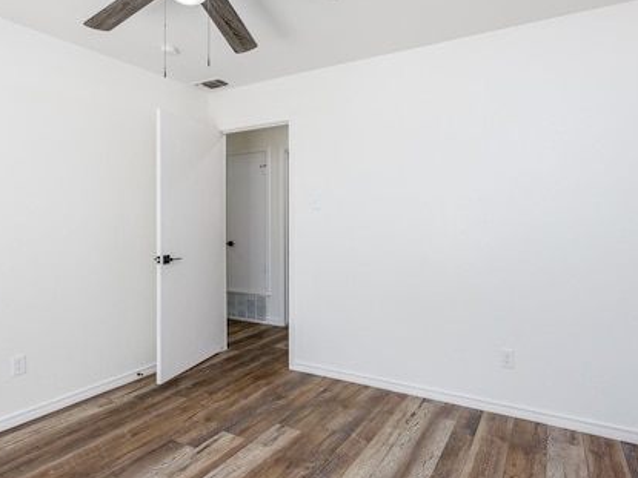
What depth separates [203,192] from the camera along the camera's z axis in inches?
134

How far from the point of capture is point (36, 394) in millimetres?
2555

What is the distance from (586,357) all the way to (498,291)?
576mm

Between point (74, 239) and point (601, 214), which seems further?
point (74, 239)

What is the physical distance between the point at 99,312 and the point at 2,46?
5.89 feet

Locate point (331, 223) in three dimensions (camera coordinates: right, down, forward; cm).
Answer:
(10, -13, 313)

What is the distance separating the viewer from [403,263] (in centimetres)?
284

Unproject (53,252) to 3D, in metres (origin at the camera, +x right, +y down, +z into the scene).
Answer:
(-1.75, 0.08, 2.62)

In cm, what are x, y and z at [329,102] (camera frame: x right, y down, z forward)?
(9, -109, 308)

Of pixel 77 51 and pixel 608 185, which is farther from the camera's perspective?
pixel 77 51

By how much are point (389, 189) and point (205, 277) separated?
1.75 m

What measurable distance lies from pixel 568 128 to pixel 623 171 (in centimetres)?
38

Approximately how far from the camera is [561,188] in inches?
91.6

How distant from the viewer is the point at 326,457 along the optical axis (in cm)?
212

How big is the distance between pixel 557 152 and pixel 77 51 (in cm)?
321

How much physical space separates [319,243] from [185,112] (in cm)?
168

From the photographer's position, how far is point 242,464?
6.73 ft

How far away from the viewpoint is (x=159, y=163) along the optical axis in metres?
2.90

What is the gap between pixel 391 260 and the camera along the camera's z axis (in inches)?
114

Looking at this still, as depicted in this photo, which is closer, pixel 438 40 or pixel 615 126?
pixel 615 126

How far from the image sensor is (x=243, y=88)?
350 centimetres
